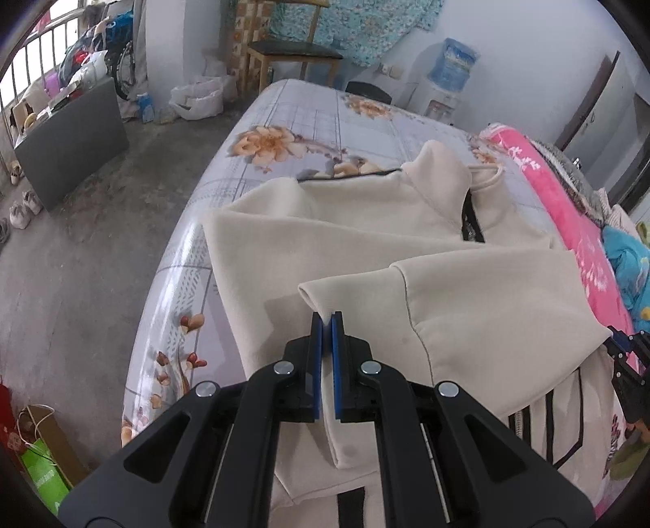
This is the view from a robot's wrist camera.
[INFO] the point at column 155, row 381 vs the point at column 511, row 297 nearer: point at column 155, row 381
[INFO] the point at column 262, row 173 vs the point at column 484, row 291 nearer: point at column 484, row 291
[INFO] the point at column 221, row 347 vs the point at column 187, row 267 nearer: point at column 221, row 347
